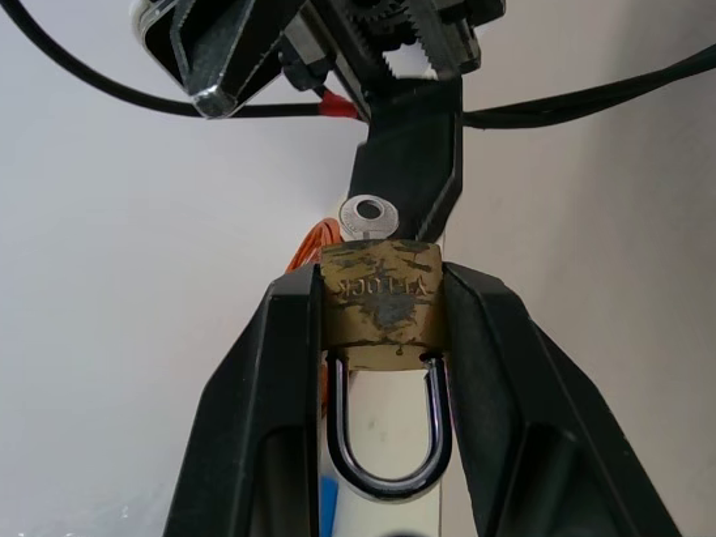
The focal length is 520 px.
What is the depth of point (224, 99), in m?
0.081
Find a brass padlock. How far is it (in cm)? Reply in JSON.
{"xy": [384, 319], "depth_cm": 9.0}
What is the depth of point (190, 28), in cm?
8.7
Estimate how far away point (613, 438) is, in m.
0.062
